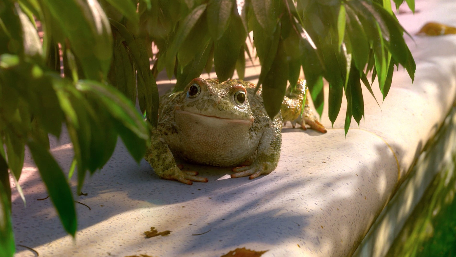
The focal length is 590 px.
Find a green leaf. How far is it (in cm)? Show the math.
Pixel: (143, 73)
Endpoints: (120, 23), (156, 126)
Size in the image = √((156 - 120)² + (126 - 23)²) = 109 px
Real size ≈ 5.5 cm
Depth = focal length · real size / size in the image = 590 · 5.5 / 109 = 29.8 cm
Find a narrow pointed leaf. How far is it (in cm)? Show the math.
Pixel: (55, 186)
Endpoints: (34, 141), (75, 232)
Size in the image = √((75 - 34)² + (232 - 141)²) = 100 px
Real size ≈ 3.5 cm
Depth = focal length · real size / size in the image = 590 · 3.5 / 100 = 20.6 cm
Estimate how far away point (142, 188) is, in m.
0.335
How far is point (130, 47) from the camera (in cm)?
29.5
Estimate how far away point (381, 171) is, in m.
0.378
